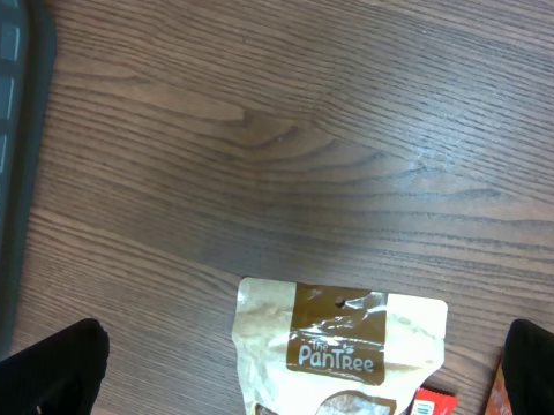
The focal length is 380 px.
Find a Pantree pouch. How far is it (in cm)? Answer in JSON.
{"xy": [339, 346], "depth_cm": 27.1}
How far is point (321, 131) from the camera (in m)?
0.265
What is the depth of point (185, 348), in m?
0.308
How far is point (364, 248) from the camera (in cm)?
27.7
